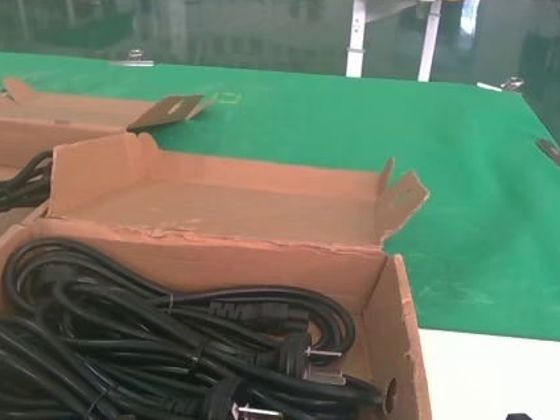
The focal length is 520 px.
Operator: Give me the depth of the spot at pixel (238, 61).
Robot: 3254 mm
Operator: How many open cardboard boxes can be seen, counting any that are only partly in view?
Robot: There are two open cardboard boxes.
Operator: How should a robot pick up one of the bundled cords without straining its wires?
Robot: Grip the coiled bundle around its middle and lift it gently, rather than pulling on a plug or its metal pins.
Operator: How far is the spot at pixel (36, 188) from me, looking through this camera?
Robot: 424 mm
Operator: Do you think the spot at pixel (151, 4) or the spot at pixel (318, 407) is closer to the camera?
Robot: The spot at pixel (318, 407)
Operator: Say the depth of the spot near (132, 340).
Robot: 277 mm
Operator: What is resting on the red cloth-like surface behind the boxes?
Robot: That surface is green, not red.
